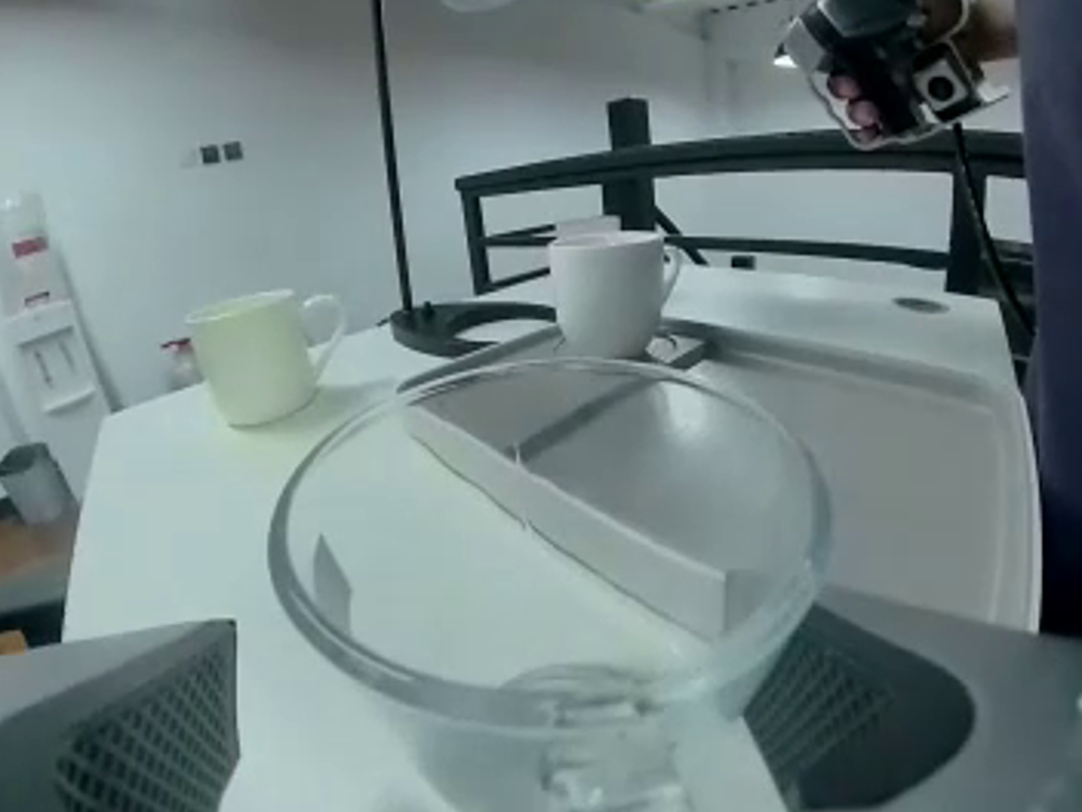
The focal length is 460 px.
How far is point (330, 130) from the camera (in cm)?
234.9
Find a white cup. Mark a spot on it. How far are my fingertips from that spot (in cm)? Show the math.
Where the fingertips would meet: pixel (512, 588), depth: about 11.0 cm
White cup: pixel (253, 349), depth: about 31.0 cm
Ahead = object depth - fingertip depth = 31.0 - 11.0 = 20.0 cm
Right of the fingertips: about -16.8 cm
Down from the fingertips: about -7.1 cm
Distance = sqrt(ahead^2 + right^2 + down^2) = sqrt(20.0^2 + (-16.8)^2 + (-7.1)^2) = 27.1 cm
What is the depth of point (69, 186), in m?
1.633
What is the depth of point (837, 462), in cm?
17.7
